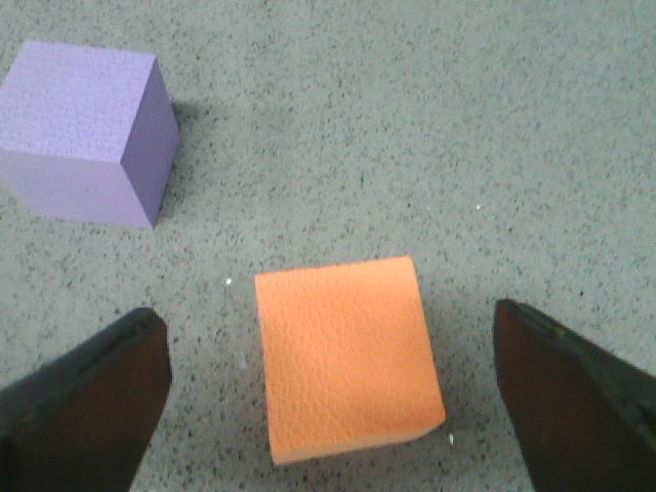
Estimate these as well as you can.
1. For the purple cube at <89, 132> to reach the location of the orange cube at <350, 366>, what distances along the camera's left/right, up/down and forward/back are needed? Use cm. Positive means right and up and forward.
10.4, -8.5, -3.7
2. From this view, does the orange cube at <350, 366> appear wider than 4 centimeters? True or false?
True.
